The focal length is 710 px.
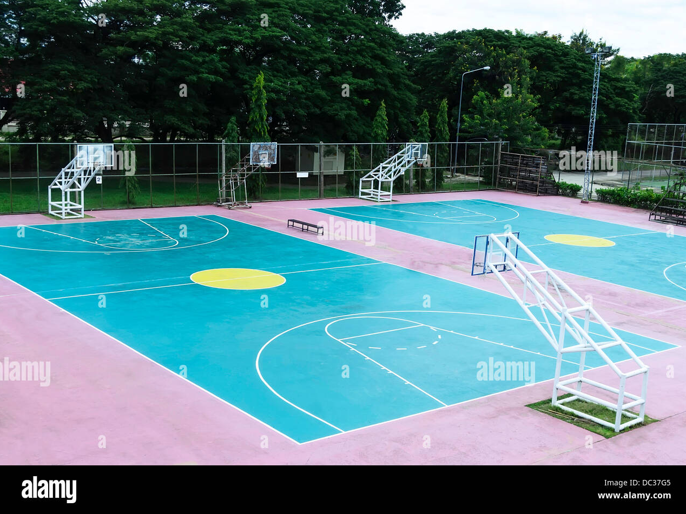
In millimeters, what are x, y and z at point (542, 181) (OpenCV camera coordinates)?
(13618, -5174, 48689)

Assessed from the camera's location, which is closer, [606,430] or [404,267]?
[606,430]

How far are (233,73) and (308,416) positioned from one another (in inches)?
1629

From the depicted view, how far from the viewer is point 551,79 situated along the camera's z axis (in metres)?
70.1

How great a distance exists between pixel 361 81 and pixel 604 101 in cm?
3139

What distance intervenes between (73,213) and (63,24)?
52.2ft

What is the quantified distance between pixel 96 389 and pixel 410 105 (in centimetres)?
4766

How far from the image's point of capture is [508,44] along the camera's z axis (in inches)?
2726

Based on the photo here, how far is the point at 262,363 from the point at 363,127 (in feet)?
132

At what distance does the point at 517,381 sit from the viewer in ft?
49.1

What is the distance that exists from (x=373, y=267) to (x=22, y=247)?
13.0 metres

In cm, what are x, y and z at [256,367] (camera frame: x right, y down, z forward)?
(-183, 234, 1514)

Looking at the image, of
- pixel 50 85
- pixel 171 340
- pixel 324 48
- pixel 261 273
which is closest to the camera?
pixel 171 340

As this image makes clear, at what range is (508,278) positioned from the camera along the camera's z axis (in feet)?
80.9

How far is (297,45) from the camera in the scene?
51.5m

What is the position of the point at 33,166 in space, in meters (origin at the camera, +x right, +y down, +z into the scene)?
(-17.65, -5.19, 40.83)

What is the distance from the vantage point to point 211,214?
36.2 metres

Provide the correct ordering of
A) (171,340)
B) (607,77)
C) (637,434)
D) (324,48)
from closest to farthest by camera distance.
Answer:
(637,434) → (171,340) → (324,48) → (607,77)

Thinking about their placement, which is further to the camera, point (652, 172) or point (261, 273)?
point (652, 172)

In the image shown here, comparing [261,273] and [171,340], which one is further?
[261,273]

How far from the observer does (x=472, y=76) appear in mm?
65572

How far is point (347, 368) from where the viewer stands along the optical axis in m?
15.2

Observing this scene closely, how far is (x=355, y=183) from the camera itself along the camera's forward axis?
147 ft
